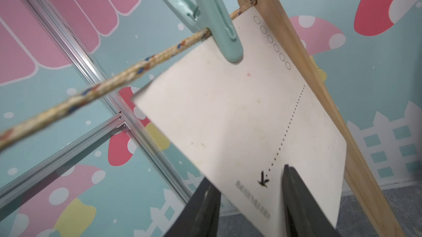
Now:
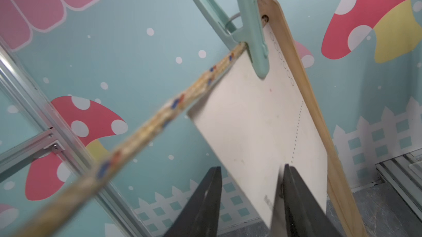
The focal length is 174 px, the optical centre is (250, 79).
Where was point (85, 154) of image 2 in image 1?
[145, 133]
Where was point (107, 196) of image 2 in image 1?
[162, 166]
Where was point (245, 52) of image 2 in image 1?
[209, 38]
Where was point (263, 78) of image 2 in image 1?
[236, 63]
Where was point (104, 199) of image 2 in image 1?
[161, 168]
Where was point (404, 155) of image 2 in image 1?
out of view
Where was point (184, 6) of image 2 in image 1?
hidden
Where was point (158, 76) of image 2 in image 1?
hidden
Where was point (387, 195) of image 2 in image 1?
out of view
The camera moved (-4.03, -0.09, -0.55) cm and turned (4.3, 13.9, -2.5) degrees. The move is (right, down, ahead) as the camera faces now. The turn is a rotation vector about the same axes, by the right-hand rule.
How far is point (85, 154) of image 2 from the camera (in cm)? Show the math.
Match in image 1: (145, 133)
Lens distortion: small
Corrected for the turn = (145, 133) rotated by (-4.3, -13.9, 2.5) degrees = (68, 154)
Parallax in x = 68 - 85 = -17 px
Pixels from centre = 68 - 250 = -182 px
Depth = (focal length · move right - pixels from centre · move ahead) / parallax = (174 · (-4.03) - (-182) · (-0.55)) / (-17) = (-701.22 - 100.1) / (-17) = -801.32 / (-17) = 47.1 cm
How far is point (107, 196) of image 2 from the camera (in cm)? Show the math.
Match in image 1: (162, 166)
Lens distortion: small, but non-square pixels can throw off triangulation
Depth by eye ≈ 48.5 cm
